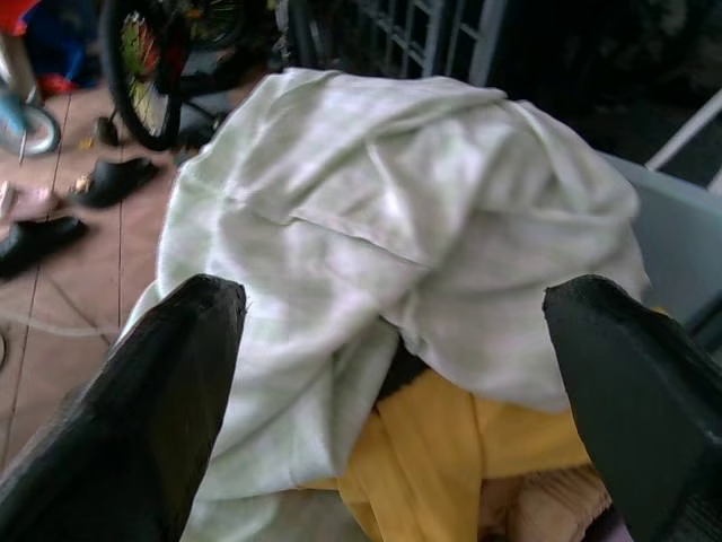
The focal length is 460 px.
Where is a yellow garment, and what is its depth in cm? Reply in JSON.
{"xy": [432, 439], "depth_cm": 20.6}
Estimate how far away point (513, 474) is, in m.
0.202
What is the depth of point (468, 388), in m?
0.200
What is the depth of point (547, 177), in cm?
22.0
